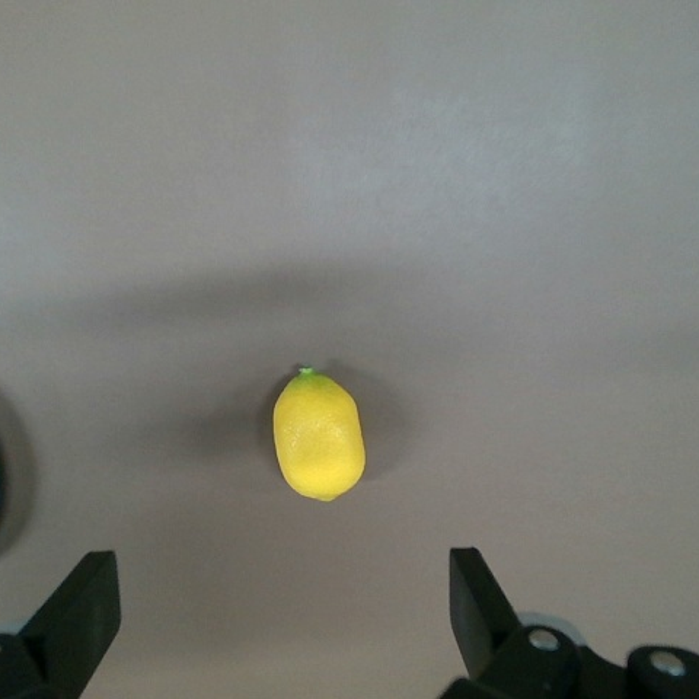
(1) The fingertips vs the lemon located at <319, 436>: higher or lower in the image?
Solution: lower
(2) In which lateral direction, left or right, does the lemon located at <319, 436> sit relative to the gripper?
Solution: right
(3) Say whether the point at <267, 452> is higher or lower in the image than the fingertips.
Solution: higher
